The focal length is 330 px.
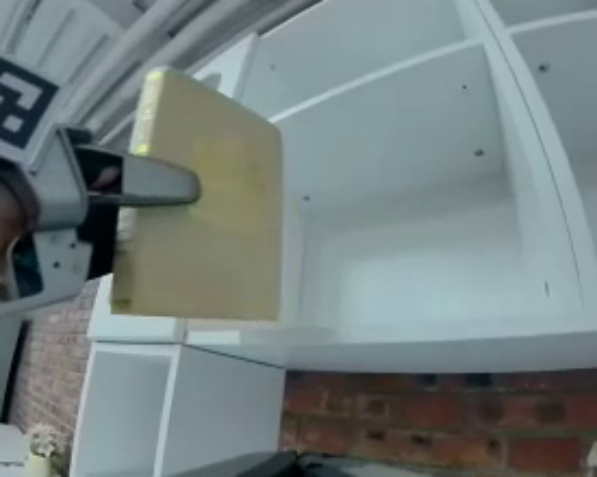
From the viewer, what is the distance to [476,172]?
49.7cm

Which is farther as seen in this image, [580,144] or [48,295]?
[580,144]

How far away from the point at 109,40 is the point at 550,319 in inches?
87.97

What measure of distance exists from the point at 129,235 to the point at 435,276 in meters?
0.42

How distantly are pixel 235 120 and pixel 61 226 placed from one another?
0.20 metres

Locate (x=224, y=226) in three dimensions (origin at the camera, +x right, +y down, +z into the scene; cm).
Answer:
(-6.5, -1.1, 28.9)

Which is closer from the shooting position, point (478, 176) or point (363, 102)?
point (363, 102)

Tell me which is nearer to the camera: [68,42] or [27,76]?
[27,76]

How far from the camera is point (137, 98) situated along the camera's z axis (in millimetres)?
1554

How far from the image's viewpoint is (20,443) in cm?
112.8

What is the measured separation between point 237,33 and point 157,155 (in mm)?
1268

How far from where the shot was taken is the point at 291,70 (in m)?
0.71

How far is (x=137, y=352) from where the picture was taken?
41.8cm

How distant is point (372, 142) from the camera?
48.3 cm

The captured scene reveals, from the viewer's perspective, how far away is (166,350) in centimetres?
38.4

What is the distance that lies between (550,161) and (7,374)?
284.0 centimetres

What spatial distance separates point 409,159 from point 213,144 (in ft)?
1.06

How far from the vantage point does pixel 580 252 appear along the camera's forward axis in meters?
0.19

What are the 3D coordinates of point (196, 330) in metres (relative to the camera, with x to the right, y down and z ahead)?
(-0.129, 0.114, 0.390)

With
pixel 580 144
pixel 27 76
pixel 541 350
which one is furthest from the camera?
pixel 580 144

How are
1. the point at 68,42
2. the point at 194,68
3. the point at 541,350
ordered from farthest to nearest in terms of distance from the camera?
1. the point at 68,42
2. the point at 194,68
3. the point at 541,350

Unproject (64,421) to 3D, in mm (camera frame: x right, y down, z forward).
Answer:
(-1018, 750, 1083)

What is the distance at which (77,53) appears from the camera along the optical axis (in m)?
1.67
